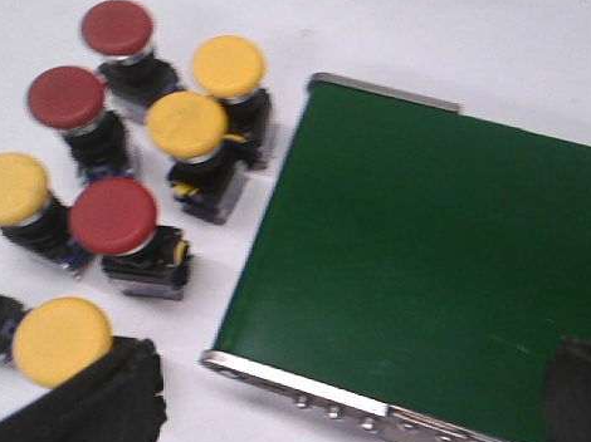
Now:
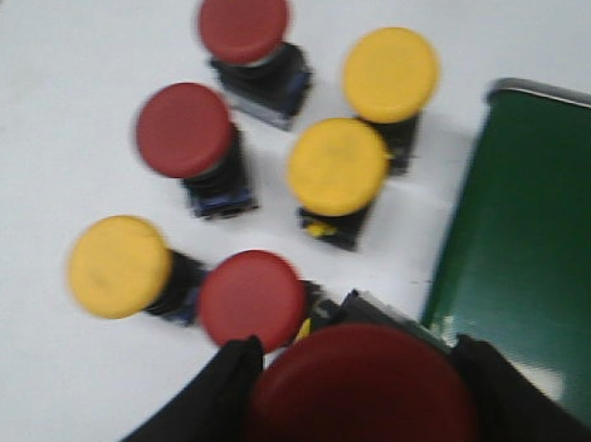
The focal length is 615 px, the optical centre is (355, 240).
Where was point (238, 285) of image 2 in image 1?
[100, 199]
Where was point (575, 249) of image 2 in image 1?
[368, 184]
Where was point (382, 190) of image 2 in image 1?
[248, 180]
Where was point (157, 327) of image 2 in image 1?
[40, 281]
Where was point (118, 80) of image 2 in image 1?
hidden
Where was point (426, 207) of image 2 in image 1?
hidden
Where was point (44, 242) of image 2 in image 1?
out of view
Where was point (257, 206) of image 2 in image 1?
hidden
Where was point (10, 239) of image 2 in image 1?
out of view
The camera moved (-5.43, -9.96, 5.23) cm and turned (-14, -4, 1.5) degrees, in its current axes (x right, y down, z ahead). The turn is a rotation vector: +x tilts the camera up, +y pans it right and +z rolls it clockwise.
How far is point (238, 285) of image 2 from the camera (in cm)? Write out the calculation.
Match in image 1: (100, 199)
Lens distortion: small
With the camera's turn undone = (100, 199) rotated by (14, 4, -1.5) degrees = (136, 52)
Shift in y = 52 − 285 = -233 px
Pixels from centre = 52 − 240 = -188 px
Depth = (focal length × move down − pixels from centre × move ahead) / shift = (615 × (-9.96) − (-188) × 5.23) / (-233) = (-6125.4 − (-983.24)) / (-233) = -5142.16 / (-233) = 22.1 cm
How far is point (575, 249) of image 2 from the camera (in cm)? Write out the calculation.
Match in image 1: (368, 184)
Lens distortion: small
With the camera's turn undone = (368, 184) rotated by (14, 4, -1.5) degrees = (410, 24)
Shift in y = 24 − 249 = -225 px
Pixels from centre = 24 − 240 = -216 px
Depth = (focal length × move down − pixels from centre × move ahead) / shift = (615 × (-9.96) − (-216) × 5.23) / (-225) = (-6125.4 − (-1129.68)) / (-225) = -4995.72 / (-225) = 22.2 cm
